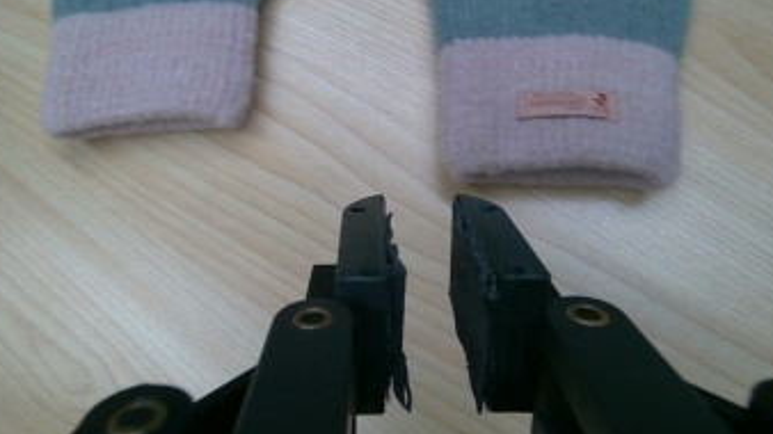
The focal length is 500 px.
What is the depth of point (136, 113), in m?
0.187
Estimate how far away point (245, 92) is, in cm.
19.1
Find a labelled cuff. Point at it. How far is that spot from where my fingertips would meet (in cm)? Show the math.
Where the fingertips would meet: pixel (415, 229), depth ≈ 11.2 cm
Labelled cuff: pixel (149, 67), depth ≈ 19.3 cm
Forward = object depth − fingertip depth = 19.3 − 11.2 = 8.1 cm
Right of the fingertips ≈ -9.7 cm
Down from the fingertips ≈ -5.9 cm
Total distance = √(forward² + right² + down²) = √(8.1² + (-9.7)² + (-5.9)²) = 13.9 cm
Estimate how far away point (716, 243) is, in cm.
17.0
